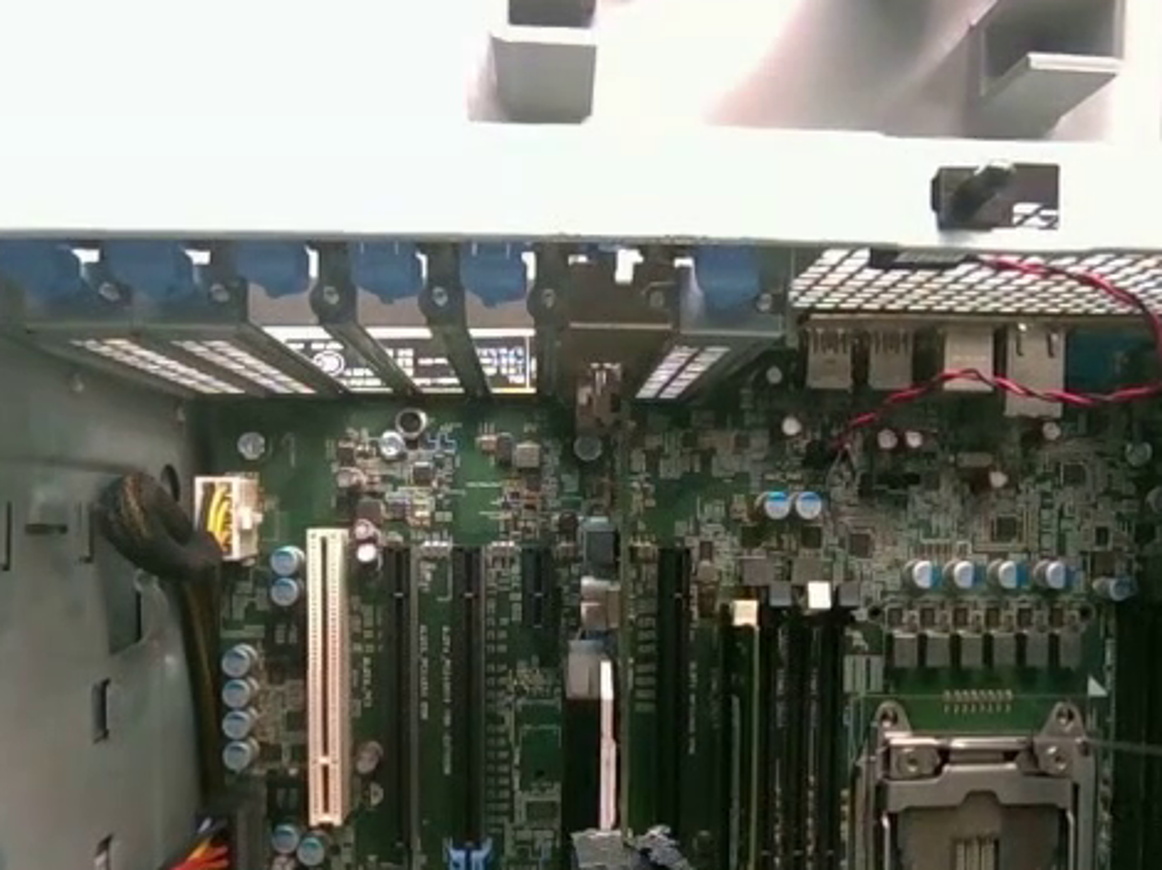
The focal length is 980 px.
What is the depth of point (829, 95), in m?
0.31
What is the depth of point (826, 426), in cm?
29.4
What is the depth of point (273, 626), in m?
0.29
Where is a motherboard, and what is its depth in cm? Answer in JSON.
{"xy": [782, 631], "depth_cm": 29.1}
